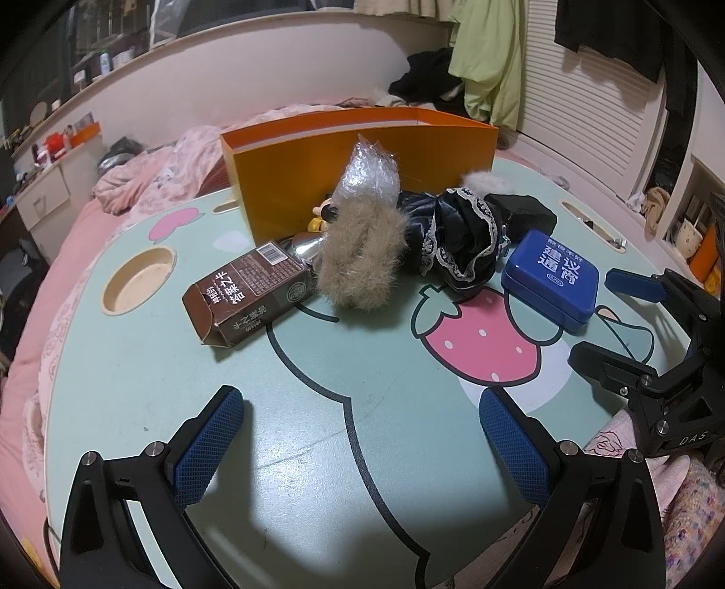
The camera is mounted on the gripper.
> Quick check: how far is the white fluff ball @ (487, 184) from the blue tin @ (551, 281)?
Roughly 11.6 centimetres.
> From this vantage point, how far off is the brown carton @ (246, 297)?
12.7 centimetres or so.
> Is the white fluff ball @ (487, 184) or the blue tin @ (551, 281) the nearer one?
I'd say the blue tin.
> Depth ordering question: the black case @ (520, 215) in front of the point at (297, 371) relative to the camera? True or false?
False.
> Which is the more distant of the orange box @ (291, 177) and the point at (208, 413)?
The orange box @ (291, 177) is deeper.
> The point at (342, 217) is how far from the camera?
About 12.9 centimetres.
